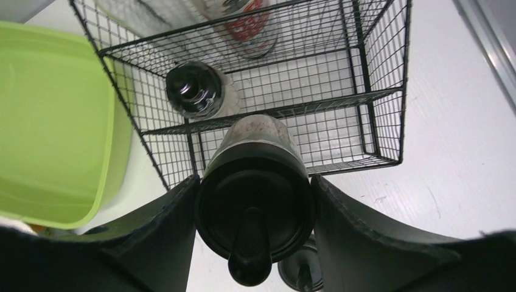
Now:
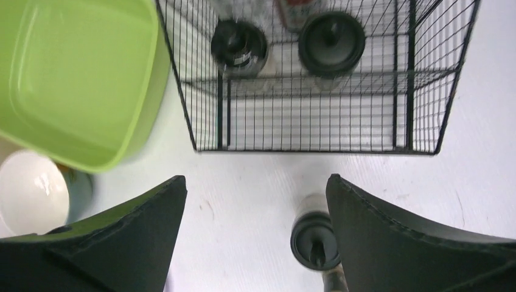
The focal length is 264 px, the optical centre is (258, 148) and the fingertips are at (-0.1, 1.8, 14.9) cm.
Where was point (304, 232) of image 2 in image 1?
[290, 255]
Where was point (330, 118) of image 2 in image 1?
[299, 136]
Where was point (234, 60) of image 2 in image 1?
[191, 105]
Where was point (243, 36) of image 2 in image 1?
[195, 82]
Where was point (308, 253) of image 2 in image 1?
[296, 278]
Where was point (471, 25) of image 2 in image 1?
[407, 47]
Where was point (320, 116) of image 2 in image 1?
[288, 136]
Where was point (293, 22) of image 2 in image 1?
[245, 53]
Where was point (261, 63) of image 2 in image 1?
[219, 101]
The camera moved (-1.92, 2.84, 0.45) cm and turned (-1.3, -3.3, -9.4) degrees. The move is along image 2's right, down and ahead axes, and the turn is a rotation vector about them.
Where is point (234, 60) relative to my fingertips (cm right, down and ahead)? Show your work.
Same point in image 1: (191, 105)
Lens distortion: small
Corrected for the turn = (191, 105) rotated by (1.3, 3.3, 9.4) degrees = (215, 90)
Disparity in y = 90 - 60 = 30 px
Pixels from centre = 90 - 148 = -58 px
Depth = (focal length * move down - pixels from centre * move ahead) / disparity = (264 * 2.84 - (-58) * 0.45) / 30 = (749.76 - (-26.1)) / 30 = 775.86 / 30 = 25.9 cm
Right of the camera = (x - centre x) * depth / focal length = (234 - 258) * 25.9 / 264 = -2.4 cm
Down from the camera = (y - centre y) * depth / focal length = (60 - 148) * 25.9 / 264 = -8.6 cm
From the fingertips = (right, down, depth) - fingertips = (-2.4, -8.6, 25.9) - (-0.1, 1.8, 14.9) = (-2.3, -10.4, 11.0) cm
If I closed now, would that point be between the fingertips? no
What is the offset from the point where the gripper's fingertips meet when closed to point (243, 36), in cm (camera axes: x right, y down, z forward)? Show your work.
Same point in image 1: (195, 82)
Lens distortion: small
Corrected for the turn = (195, 82) rotated by (1.3, 3.3, 9.4) degrees = (222, 68)
Disparity in y = 68 - 36 = 32 px
Pixels from centre = 68 - 148 = -80 px
Depth = (focal length * move down - pixels from centre * move ahead) / disparity = (264 * 2.84 - (-80) * 0.45) / 32 = (749.76 - (-36)) / 32 = 785.76 / 32 = 24.6 cm
Right of the camera = (x - centre x) * depth / focal length = (243 - 258) * 24.6 / 264 = -1.4 cm
Down from the camera = (y - centre y) * depth / focal length = (36 - 148) * 24.6 / 264 = -10.4 cm
From the fingertips = (right, down, depth) - fingertips = (-1.4, -10.4, 24.6) - (-0.1, 1.8, 14.9) = (-1.3, -12.2, 9.7) cm
If I closed now, would that point be between the fingertips? no
